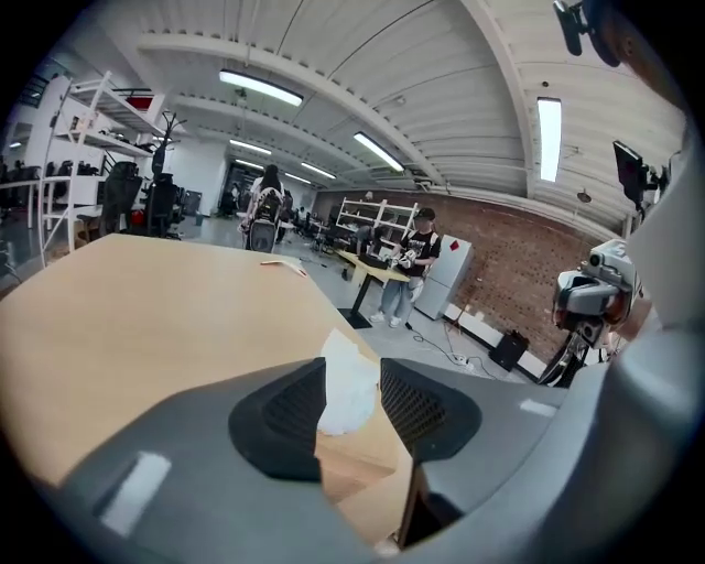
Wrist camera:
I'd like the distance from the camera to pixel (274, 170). about 1.73 m
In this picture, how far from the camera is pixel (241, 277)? about 0.51 m
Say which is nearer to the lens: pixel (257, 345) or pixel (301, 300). pixel (257, 345)
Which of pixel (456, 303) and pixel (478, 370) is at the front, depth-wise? pixel (478, 370)
